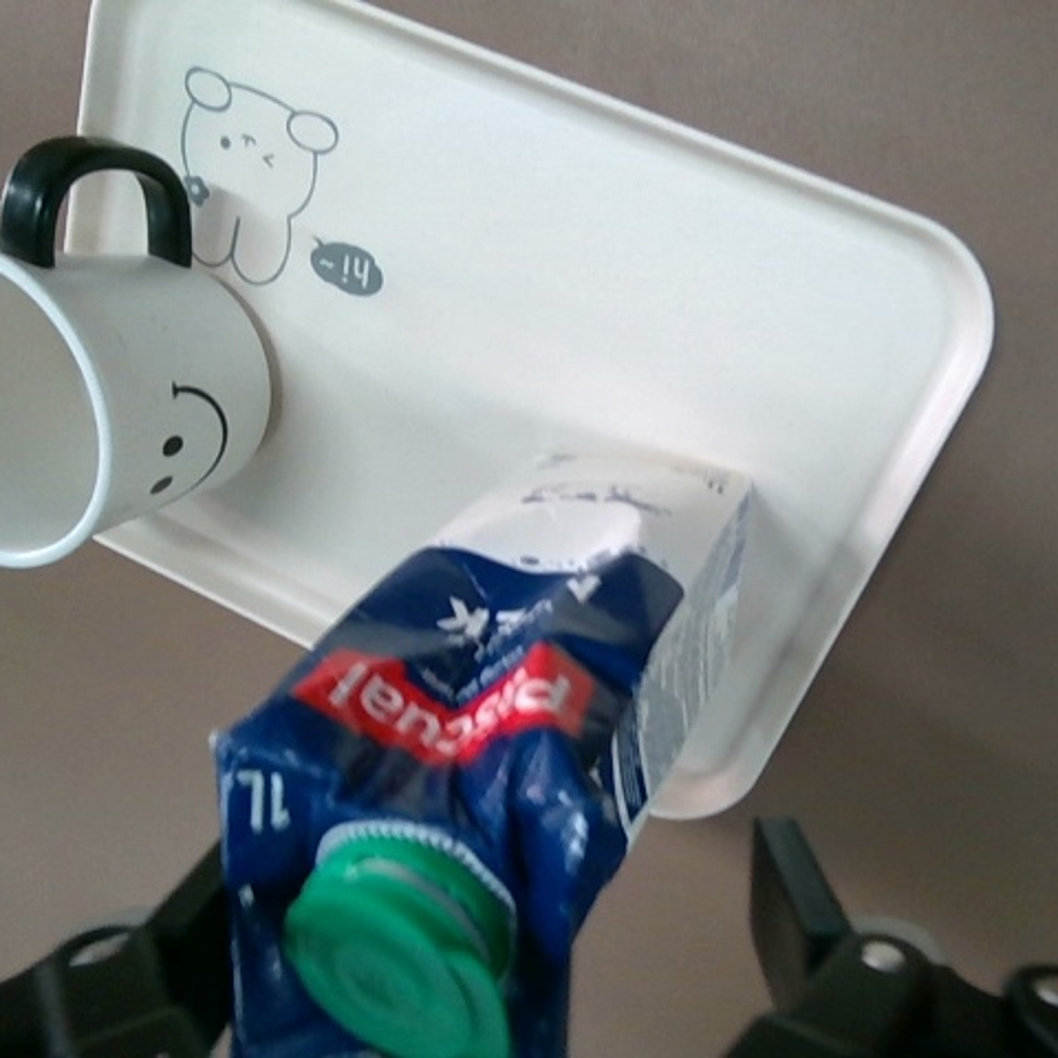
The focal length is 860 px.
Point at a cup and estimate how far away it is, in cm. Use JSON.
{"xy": [56, 397], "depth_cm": 30.2}
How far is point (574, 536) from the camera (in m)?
0.19
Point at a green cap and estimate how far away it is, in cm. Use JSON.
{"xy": [397, 926], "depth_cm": 10.9}
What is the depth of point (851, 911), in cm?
32.0
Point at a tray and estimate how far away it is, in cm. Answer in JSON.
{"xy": [497, 265], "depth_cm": 28.2}
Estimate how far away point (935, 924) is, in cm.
31.2
